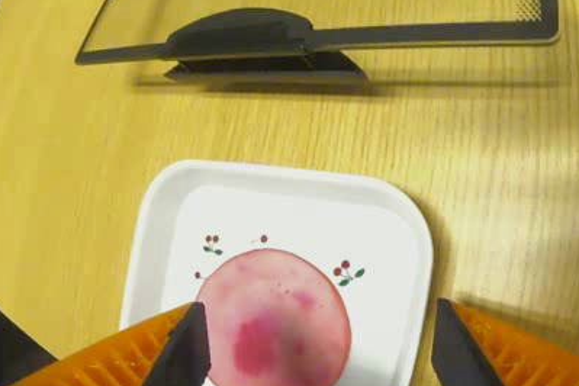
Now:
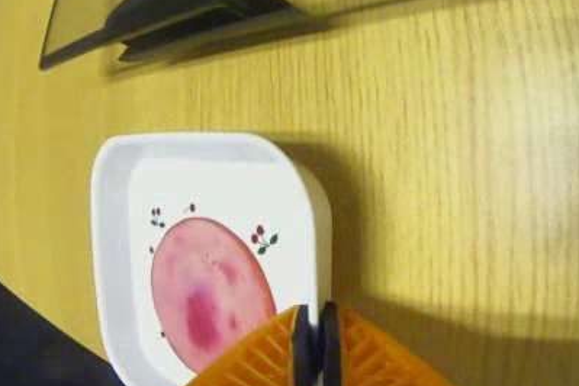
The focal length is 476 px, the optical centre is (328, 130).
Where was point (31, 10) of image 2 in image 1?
[56, 2]
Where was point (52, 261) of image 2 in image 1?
[21, 249]
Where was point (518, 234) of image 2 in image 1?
[506, 292]
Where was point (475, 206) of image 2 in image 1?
[473, 265]
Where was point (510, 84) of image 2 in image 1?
[523, 170]
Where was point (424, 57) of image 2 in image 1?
[456, 135]
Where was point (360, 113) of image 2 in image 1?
[389, 173]
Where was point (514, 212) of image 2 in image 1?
[506, 274]
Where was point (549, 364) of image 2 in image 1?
out of view
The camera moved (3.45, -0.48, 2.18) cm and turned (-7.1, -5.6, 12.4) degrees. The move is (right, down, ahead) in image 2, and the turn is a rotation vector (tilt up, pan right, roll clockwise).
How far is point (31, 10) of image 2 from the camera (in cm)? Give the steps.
Same point in image 1: (56, 2)
Lens distortion: too large to triangulate
Estimated depth ≈ 40.9 cm
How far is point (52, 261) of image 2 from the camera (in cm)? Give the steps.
Same point in image 1: (21, 249)
Lens distortion: too large to triangulate
Estimated depth ≈ 33.2 cm
